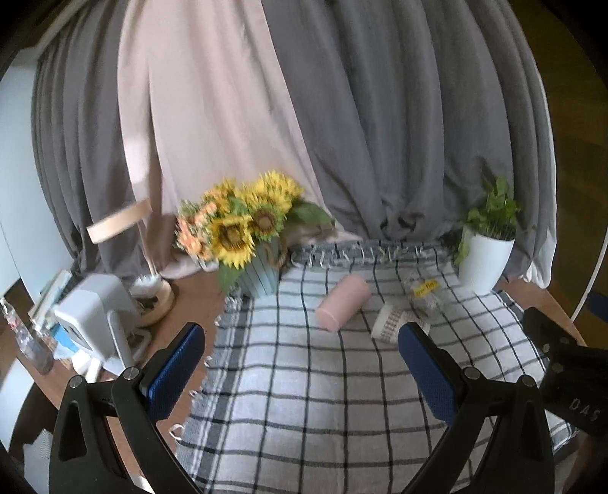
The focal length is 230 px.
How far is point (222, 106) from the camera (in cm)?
45.4
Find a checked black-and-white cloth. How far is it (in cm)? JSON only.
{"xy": [298, 407], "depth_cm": 30.9}
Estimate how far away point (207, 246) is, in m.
0.39
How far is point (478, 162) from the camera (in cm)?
42.8
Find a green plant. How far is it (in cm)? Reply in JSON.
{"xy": [494, 220], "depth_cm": 37.5}
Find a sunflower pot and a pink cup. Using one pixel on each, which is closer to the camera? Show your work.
Sunflower pot: pixel (258, 280), depth ≈ 53.1 cm
Pink cup: pixel (347, 297), depth ≈ 44.1 cm
Depths: 44.1 < 53.1
Closer: pink cup
